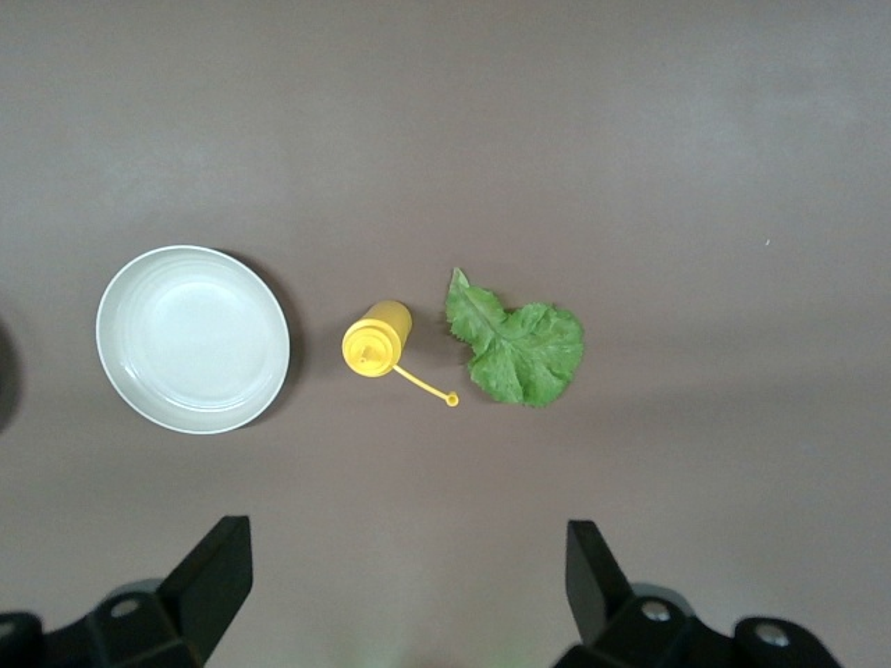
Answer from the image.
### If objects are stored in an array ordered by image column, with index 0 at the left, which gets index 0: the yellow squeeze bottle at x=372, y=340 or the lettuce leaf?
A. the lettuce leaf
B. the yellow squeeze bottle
B.

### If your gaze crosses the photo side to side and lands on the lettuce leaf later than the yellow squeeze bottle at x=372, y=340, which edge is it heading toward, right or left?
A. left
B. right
B.

